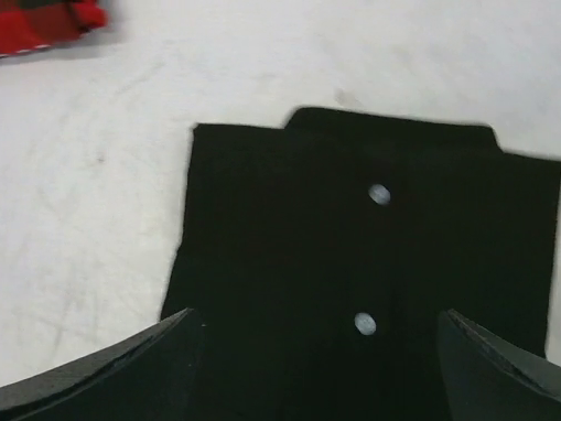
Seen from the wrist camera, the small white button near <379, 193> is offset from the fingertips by 3cm to the right.
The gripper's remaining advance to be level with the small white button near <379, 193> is 15cm.
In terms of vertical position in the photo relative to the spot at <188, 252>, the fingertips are further down.
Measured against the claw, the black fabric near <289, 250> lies left.
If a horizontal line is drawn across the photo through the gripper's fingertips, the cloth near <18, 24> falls above it.
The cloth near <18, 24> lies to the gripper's left.
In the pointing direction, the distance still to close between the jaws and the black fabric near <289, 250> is 12cm.
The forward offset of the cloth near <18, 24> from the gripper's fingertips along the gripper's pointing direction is 24cm.
